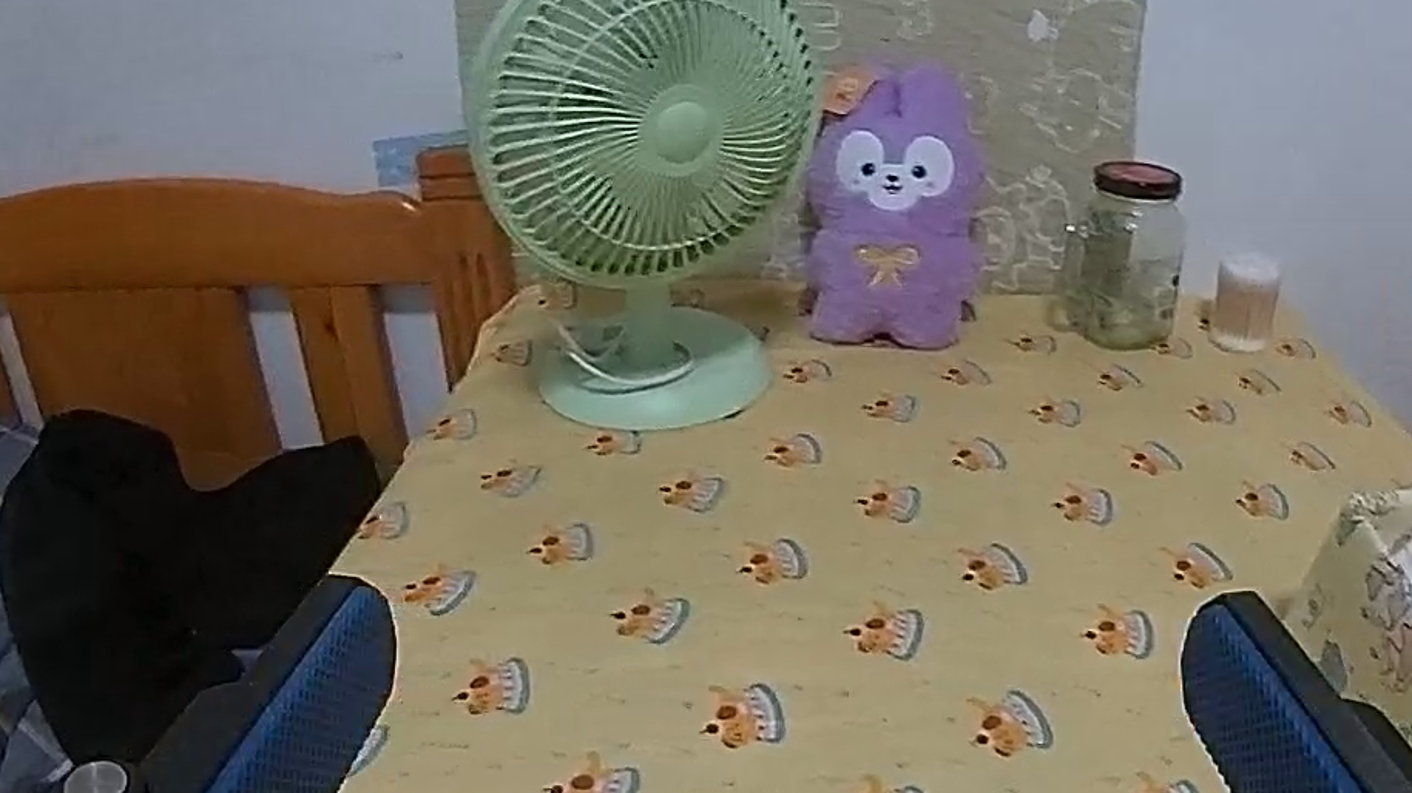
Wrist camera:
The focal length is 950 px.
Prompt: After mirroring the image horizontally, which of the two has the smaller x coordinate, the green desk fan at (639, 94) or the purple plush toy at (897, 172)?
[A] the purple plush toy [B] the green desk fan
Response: A

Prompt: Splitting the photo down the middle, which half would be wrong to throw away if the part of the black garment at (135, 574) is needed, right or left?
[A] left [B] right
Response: A

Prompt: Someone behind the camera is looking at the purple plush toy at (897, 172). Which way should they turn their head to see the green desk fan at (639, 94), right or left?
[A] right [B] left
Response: B

